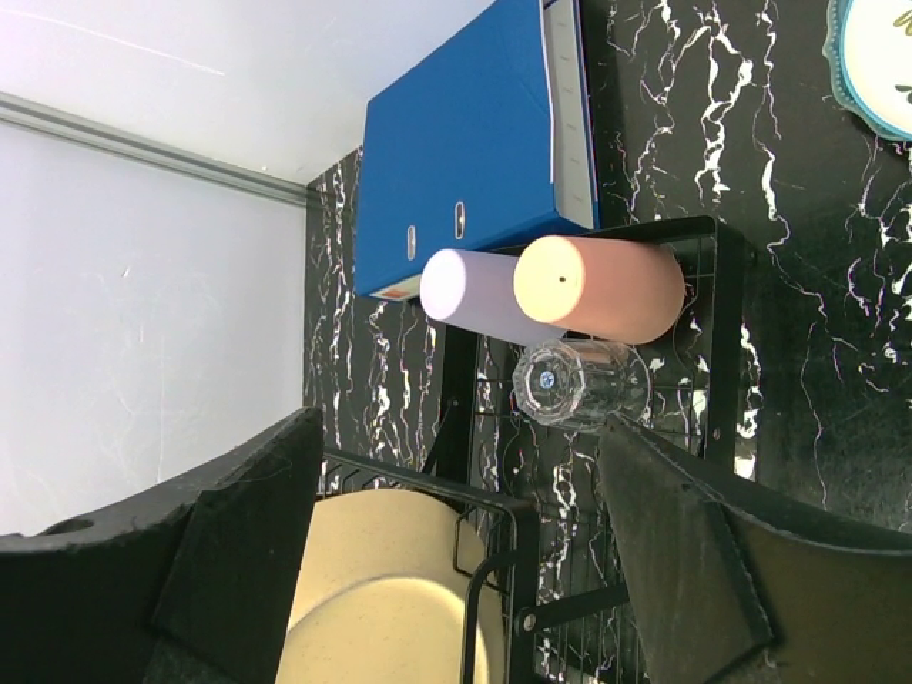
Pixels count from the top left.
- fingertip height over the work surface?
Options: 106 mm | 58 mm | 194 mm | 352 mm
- 352 mm
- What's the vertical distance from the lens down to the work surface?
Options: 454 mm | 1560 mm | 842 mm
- 454 mm
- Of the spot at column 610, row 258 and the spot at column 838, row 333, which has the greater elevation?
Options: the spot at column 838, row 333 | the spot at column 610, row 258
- the spot at column 610, row 258
